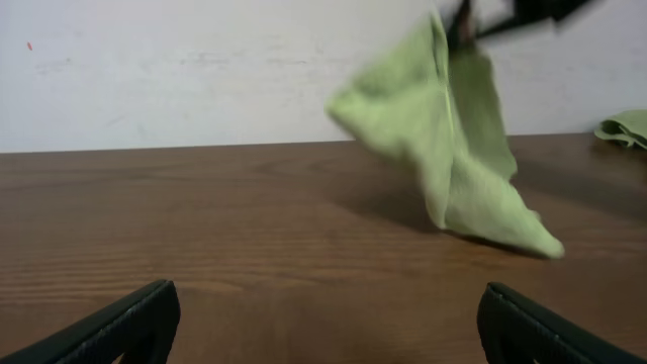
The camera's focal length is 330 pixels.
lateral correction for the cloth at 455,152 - Right
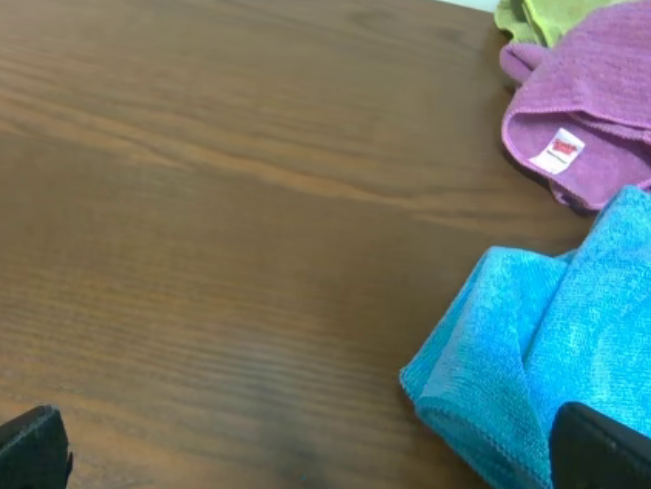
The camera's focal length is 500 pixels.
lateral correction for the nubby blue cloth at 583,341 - Right
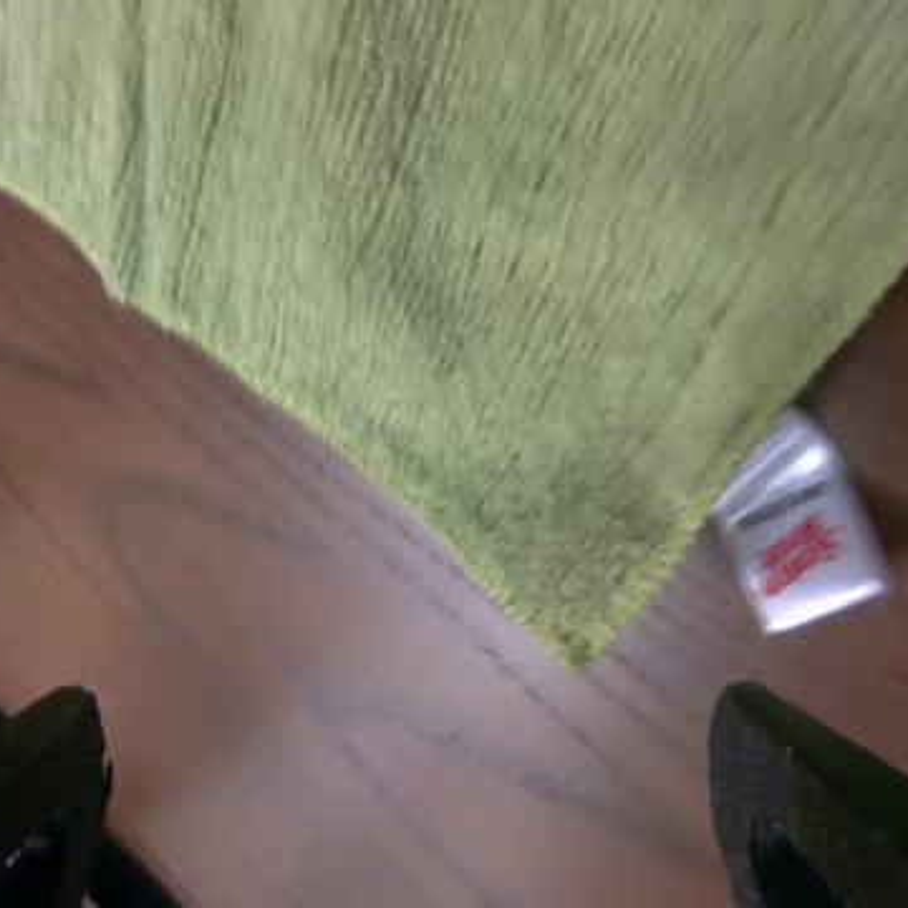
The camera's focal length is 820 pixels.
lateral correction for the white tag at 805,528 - Right
